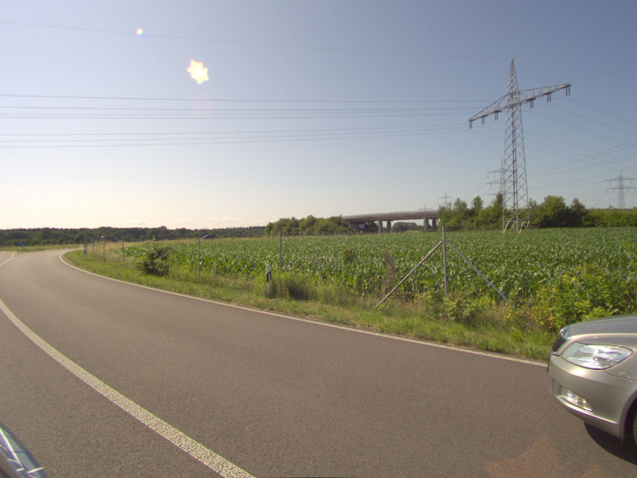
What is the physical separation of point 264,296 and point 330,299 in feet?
6.34

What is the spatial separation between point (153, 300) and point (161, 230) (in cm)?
6125

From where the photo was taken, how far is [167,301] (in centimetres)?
1080

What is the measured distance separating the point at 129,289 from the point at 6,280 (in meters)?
7.72

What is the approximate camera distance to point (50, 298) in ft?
37.1

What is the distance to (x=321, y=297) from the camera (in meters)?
10.1

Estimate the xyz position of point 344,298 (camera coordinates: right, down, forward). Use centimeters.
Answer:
(65, 142, 980)

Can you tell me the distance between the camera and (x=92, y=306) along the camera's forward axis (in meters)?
10.0

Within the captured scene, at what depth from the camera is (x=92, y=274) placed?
65.9 feet

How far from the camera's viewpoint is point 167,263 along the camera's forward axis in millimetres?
17300

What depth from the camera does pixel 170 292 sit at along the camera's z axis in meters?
13.1

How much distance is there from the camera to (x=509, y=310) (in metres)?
8.29

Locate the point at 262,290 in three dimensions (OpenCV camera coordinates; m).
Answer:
(-1.58, 1.43, 11.26)

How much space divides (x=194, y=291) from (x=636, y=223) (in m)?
94.7

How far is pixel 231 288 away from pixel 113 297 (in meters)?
3.50

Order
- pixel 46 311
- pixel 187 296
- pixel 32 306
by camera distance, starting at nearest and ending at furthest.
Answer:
1. pixel 46 311
2. pixel 32 306
3. pixel 187 296

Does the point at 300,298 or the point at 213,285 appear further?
the point at 213,285

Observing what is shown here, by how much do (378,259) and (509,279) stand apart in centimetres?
1347

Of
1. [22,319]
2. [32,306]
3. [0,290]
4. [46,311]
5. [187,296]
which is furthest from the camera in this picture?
[0,290]

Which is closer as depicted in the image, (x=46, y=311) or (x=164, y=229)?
(x=46, y=311)

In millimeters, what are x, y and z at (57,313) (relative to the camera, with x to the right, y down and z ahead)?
(-5777, 1603, 8806)

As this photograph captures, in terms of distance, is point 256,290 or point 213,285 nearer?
point 256,290

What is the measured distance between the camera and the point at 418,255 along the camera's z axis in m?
23.5
